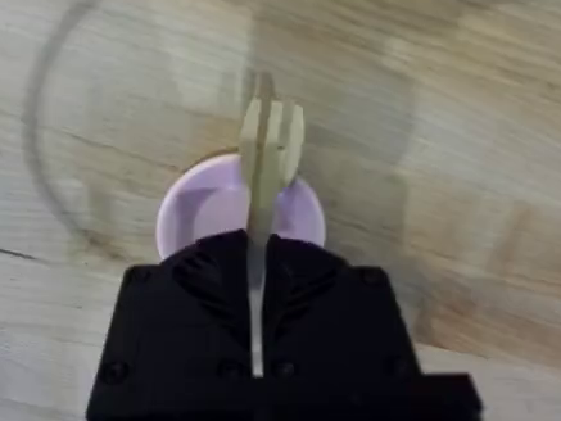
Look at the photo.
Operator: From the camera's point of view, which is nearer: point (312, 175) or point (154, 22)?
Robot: point (154, 22)
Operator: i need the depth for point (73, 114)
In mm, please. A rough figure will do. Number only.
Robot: 204
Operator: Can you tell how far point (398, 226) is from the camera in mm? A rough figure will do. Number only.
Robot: 239
